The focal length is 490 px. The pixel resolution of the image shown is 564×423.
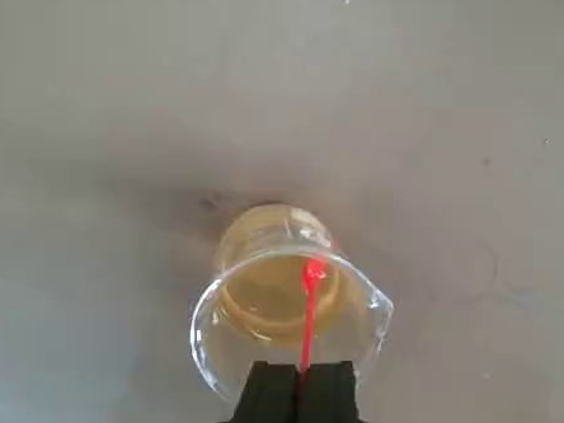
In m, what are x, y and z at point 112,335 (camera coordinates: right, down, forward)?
(-0.099, 0.073, 0.295)

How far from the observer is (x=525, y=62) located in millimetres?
267

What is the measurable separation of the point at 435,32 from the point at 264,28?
0.298 feet

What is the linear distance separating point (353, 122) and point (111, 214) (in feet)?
0.464

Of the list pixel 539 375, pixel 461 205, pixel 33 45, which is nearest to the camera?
pixel 33 45

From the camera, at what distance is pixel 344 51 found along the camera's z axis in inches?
10.31

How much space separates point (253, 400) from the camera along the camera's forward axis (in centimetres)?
11.5

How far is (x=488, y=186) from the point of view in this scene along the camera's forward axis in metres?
0.283

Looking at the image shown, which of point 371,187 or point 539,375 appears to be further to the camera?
point 539,375

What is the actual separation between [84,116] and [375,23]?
15.8 cm

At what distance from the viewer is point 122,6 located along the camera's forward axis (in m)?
0.253

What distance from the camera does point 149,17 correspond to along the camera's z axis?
0.835 feet

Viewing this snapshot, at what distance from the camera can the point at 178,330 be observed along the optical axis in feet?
0.973

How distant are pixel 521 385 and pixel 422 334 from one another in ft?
0.286

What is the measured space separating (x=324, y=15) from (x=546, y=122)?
0.468 feet

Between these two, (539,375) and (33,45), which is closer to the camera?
(33,45)

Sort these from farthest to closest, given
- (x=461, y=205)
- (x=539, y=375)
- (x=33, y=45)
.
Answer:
1. (x=539, y=375)
2. (x=461, y=205)
3. (x=33, y=45)

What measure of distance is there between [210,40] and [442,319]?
0.700ft

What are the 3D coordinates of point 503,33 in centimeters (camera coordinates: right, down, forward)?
(12.2, -9.8, 26.2)

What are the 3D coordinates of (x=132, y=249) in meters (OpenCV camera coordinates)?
(-0.082, 0.022, 0.283)

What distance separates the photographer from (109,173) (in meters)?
0.272

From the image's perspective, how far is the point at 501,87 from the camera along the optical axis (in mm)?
269
